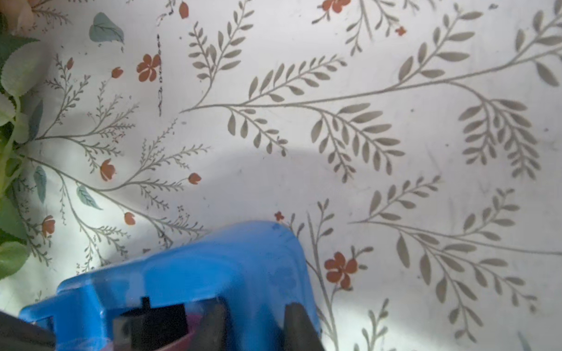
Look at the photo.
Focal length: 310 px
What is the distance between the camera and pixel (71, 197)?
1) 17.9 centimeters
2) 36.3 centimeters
1) 17.9 centimeters
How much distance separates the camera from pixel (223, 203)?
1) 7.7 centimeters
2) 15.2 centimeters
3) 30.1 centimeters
2) 15.2 centimeters
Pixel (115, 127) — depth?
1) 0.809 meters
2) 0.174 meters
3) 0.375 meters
2) 0.174 meters
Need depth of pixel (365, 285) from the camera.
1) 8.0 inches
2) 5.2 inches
2) 5.2 inches
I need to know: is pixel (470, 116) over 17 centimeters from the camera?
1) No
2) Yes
1) No
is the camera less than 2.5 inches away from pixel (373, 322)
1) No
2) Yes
1) No
